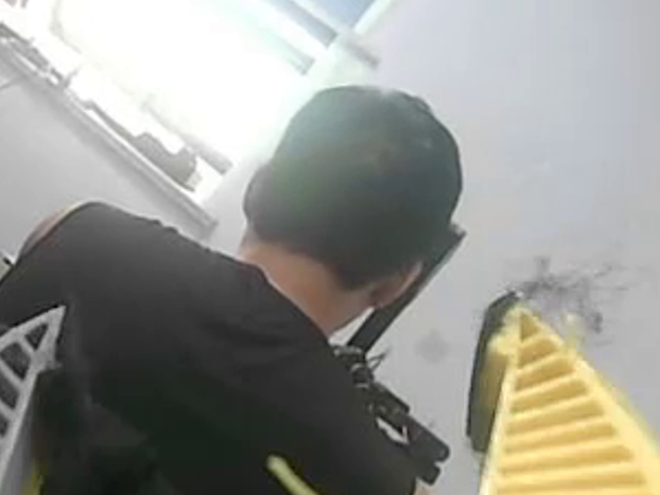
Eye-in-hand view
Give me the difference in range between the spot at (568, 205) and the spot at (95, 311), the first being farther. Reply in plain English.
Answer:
It's 0.94m farther away.
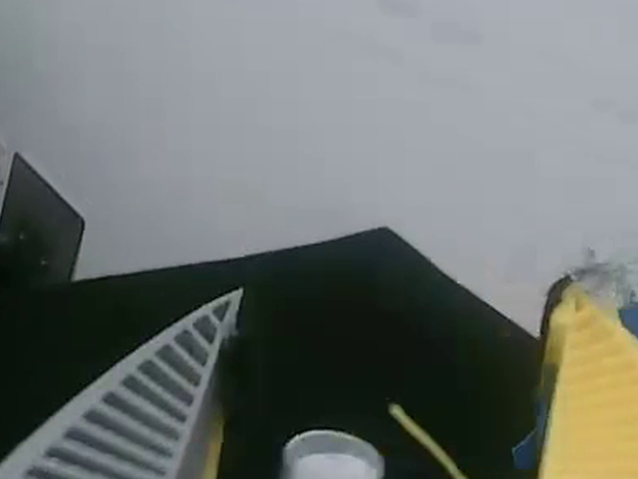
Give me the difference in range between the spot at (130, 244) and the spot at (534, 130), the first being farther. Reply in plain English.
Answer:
It's 0.58m farther away.
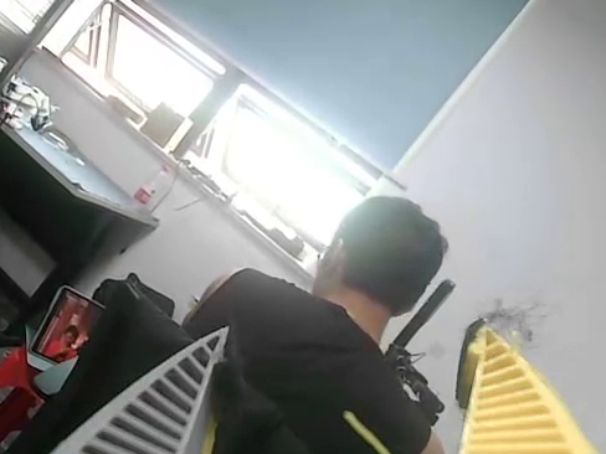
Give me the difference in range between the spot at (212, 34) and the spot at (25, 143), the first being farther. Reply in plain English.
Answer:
It's 0.31m farther away.
